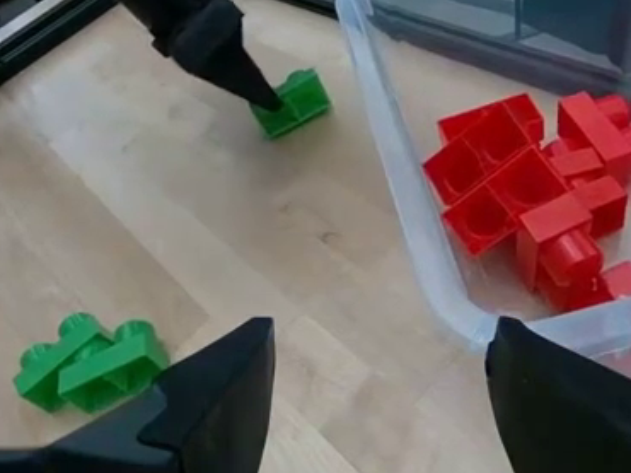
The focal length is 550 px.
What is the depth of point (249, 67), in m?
0.423
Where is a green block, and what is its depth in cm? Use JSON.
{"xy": [302, 93], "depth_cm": 47.4}
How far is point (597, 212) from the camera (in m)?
0.299
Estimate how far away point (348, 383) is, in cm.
32.7
